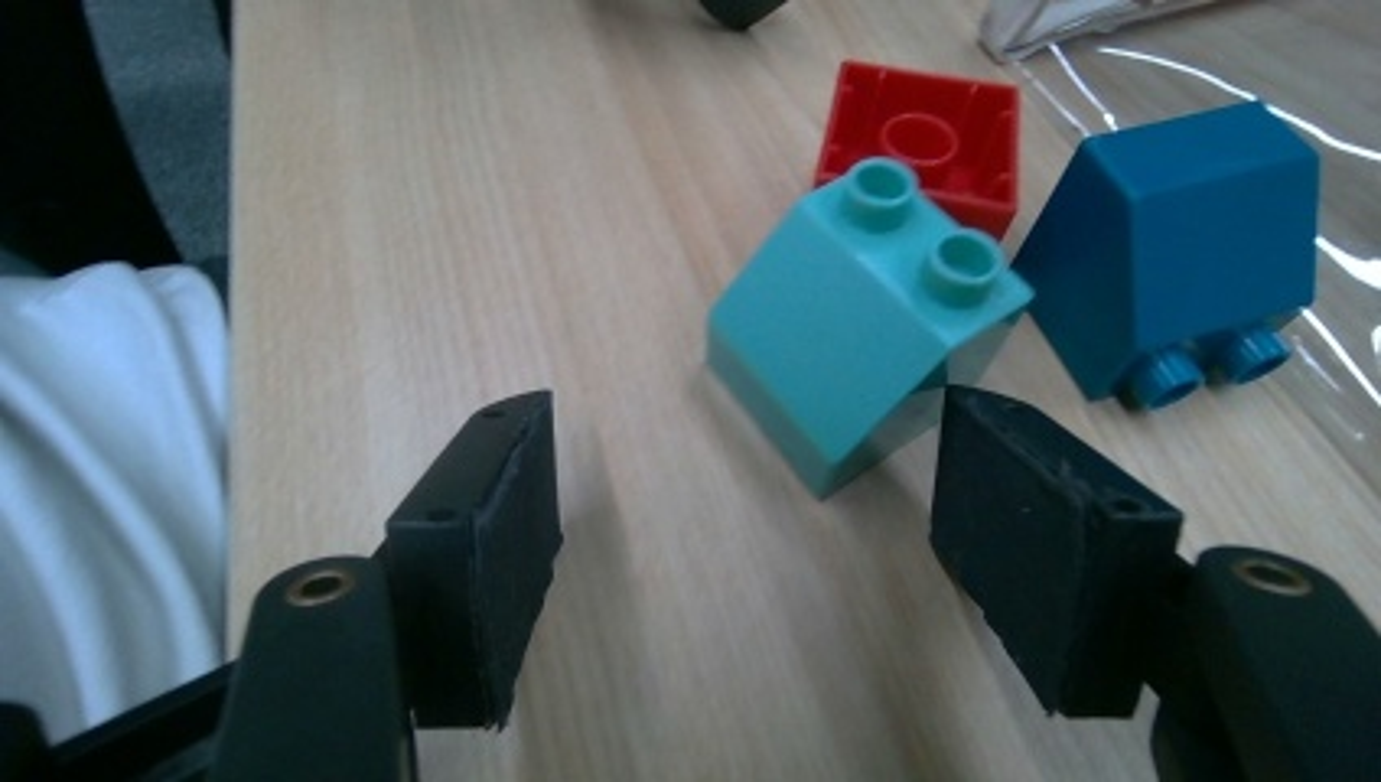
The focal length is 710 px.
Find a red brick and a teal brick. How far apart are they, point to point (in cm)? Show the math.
Red brick: pixel (923, 138), depth: about 12.2 cm
Teal brick: pixel (864, 327), depth: about 9.6 cm
Gap in the image plane: about 3.9 cm
Depth gap = 12.2 - 9.6 = 2.6 cm
Total distance = sqrt(gap in the image plane^2 + depth gap^2) = sqrt(3.9^2 + 2.6^2) = 4.7 cm
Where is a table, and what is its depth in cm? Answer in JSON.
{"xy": [425, 210], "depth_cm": 14.1}
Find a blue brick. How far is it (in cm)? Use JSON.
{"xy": [1167, 236], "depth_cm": 10.0}
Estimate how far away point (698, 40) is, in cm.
16.8
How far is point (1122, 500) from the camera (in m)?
0.06
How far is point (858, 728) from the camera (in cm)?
9.3
